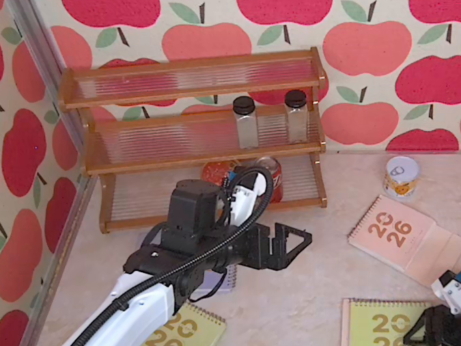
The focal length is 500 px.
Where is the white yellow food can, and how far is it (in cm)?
(401, 172), 111.3 cm
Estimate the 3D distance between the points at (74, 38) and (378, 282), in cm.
79.4
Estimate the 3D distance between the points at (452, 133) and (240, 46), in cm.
55.6
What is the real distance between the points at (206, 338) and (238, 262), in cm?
26.6
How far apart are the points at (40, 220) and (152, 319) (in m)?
0.62
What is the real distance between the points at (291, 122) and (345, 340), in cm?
43.0
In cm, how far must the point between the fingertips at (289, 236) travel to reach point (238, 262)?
11.9
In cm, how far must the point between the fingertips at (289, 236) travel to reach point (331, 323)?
23.6
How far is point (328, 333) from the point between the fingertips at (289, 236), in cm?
23.7
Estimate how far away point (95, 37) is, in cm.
102.5
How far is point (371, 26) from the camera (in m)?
1.02
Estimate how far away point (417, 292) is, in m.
0.99
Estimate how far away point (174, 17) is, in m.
1.00
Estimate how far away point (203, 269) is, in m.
0.64
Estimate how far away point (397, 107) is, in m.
1.17
